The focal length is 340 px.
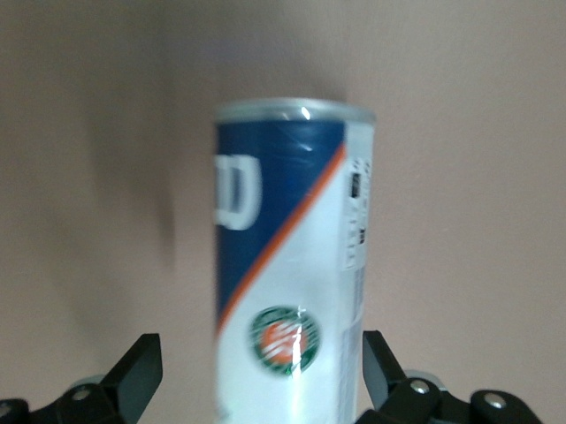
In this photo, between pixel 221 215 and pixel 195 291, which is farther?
pixel 195 291

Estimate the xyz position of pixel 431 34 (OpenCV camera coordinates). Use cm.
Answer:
(8.6, -10.5, 19.9)

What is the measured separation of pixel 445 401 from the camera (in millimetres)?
100

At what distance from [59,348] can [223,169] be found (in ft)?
0.55

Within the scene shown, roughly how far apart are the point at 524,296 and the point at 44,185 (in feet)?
1.00

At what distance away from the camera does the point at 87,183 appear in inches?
7.84

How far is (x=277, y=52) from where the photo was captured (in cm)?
19.8

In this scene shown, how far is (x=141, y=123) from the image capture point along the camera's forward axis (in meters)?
0.20

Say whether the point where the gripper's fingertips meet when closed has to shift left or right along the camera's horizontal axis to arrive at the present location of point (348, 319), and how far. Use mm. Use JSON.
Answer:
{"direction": "right", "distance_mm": 38}

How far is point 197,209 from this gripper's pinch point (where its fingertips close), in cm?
8.4

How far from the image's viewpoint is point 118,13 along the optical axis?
0.19 m

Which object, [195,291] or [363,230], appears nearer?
[363,230]

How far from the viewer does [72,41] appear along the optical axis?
0.19 metres

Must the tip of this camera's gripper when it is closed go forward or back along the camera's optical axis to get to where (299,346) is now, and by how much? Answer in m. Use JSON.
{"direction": "back", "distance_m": 0.023}

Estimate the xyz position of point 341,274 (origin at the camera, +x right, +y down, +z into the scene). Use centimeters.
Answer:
(2.4, 2.6, 14.3)

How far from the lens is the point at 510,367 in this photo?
22.5 centimetres

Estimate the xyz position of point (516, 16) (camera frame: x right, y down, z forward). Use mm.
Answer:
(135, -115, 198)

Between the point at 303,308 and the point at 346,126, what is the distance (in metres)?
0.07

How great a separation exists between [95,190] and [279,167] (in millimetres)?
128

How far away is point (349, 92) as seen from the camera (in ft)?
0.66

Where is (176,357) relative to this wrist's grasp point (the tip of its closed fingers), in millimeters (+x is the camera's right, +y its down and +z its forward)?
(-58, 31, 51)

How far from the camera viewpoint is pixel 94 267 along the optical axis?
20.6 centimetres

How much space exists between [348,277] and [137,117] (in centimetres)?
14.9

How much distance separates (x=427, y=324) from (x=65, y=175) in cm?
24.0

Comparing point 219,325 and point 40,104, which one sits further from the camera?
point 40,104
